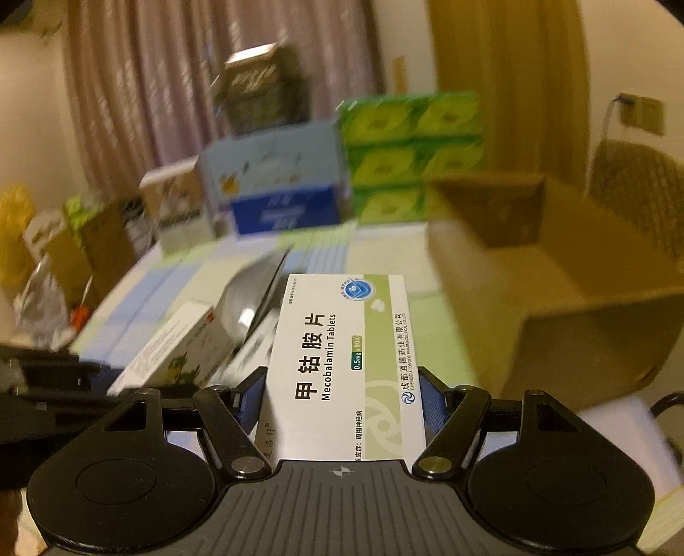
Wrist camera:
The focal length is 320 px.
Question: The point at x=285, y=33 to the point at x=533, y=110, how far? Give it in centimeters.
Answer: 118.4 cm

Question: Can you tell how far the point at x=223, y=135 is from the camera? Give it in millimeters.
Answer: 1349 mm

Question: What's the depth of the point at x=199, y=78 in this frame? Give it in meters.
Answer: 1.182 m

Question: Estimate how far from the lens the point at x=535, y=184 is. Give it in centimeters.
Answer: 41.4 cm

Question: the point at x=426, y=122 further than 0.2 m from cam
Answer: Yep

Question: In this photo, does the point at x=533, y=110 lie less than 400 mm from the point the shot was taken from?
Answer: Nope

